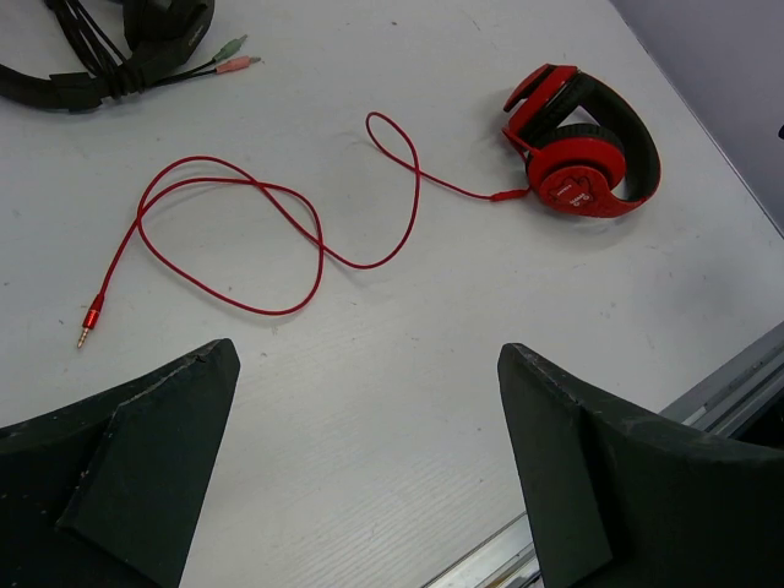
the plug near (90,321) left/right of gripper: Left.
